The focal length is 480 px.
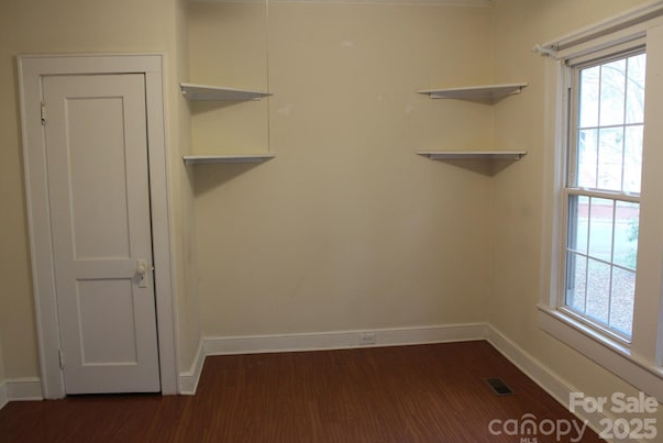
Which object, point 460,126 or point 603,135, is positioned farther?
point 460,126

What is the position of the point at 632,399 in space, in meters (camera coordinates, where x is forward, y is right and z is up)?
(2.35, 1.47, -0.87)

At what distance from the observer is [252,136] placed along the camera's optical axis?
3.52 meters

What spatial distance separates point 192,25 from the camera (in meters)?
3.39

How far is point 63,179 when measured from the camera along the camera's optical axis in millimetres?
2876

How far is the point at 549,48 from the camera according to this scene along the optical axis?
2899 mm

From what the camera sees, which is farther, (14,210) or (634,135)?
(14,210)

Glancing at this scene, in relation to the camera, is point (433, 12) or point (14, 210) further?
point (433, 12)

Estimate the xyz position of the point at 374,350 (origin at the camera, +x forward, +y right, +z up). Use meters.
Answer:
(3.74, 0.33, -1.00)

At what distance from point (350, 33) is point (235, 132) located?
111 cm

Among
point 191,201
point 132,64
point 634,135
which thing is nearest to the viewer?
point 634,135

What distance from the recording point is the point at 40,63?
278 centimetres

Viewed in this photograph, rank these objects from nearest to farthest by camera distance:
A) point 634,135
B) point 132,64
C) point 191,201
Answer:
point 634,135 → point 132,64 → point 191,201

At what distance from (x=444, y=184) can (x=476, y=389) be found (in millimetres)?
1522

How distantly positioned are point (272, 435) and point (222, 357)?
1.13 metres

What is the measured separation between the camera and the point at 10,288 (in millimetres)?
2942

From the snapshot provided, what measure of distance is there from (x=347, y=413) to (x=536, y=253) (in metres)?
1.60

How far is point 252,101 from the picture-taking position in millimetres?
3507

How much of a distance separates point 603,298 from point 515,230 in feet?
2.88

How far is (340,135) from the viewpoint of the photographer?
3607mm

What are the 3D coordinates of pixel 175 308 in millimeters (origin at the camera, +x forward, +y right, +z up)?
(3013, -978, -544)

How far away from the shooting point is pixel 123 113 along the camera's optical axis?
9.38 ft

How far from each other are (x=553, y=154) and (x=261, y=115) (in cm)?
199
